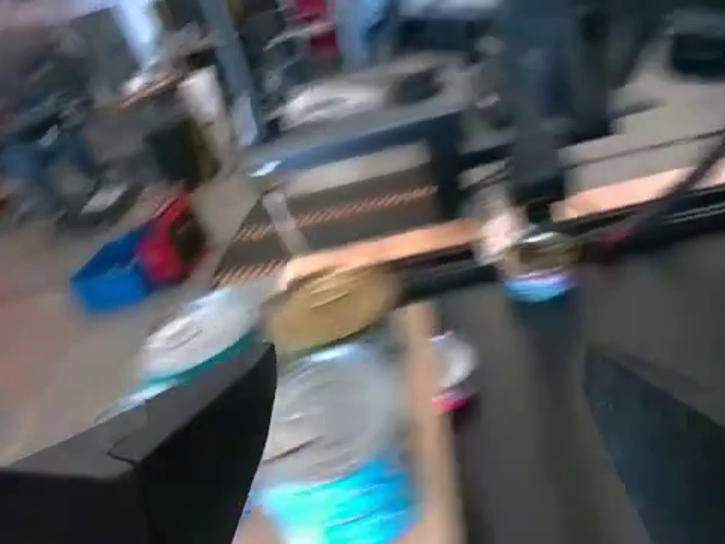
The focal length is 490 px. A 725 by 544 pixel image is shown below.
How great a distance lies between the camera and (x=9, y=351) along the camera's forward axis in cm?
267.9

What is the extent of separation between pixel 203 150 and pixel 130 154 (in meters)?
0.546

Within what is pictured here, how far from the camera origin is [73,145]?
3.810 metres

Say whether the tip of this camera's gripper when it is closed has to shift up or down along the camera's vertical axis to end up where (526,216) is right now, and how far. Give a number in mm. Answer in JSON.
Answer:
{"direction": "up", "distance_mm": 93}

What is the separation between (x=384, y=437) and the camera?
271 millimetres

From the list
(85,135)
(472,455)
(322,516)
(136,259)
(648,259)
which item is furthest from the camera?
(85,135)

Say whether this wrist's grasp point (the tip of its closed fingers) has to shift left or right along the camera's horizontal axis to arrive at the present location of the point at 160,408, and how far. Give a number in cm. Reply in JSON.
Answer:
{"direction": "left", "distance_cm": 4.6}

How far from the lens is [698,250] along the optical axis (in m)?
0.572

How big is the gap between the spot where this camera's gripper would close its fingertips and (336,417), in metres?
0.182

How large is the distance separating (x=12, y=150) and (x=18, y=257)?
0.793m

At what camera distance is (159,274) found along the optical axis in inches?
112.75

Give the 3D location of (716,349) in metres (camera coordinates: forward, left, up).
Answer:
(0.448, -0.340, -0.075)

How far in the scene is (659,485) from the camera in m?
0.078

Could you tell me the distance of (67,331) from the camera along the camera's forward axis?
2.695 meters

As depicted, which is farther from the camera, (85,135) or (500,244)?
(85,135)

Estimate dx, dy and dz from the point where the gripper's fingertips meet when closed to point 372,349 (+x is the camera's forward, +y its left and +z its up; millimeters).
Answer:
(187, 10, -27)

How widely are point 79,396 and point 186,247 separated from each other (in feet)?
3.485

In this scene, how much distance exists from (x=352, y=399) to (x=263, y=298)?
109mm

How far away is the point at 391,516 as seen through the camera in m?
0.251

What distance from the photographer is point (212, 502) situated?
7.7 centimetres

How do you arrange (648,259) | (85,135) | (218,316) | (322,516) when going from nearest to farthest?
(322,516)
(218,316)
(648,259)
(85,135)

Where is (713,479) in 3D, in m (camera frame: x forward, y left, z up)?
(0.067, -0.050, -0.030)

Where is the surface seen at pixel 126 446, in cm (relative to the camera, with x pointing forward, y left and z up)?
(6.3, 3.0, -2.2)

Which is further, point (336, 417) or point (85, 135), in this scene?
point (85, 135)

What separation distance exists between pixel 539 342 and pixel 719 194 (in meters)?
0.358

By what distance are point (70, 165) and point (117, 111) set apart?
591 millimetres

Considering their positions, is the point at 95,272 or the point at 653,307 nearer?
the point at 653,307
